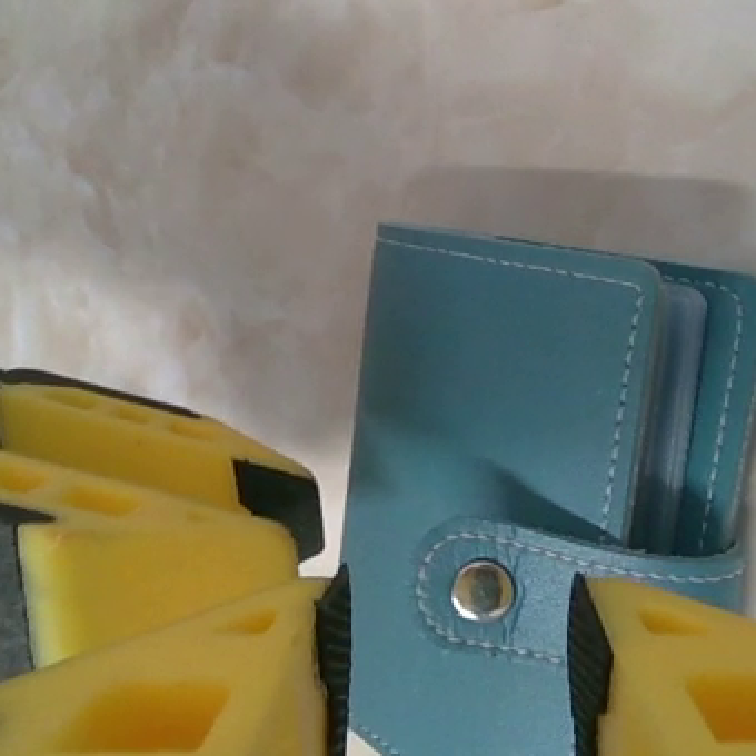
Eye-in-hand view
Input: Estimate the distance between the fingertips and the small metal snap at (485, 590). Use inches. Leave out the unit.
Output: 2.2
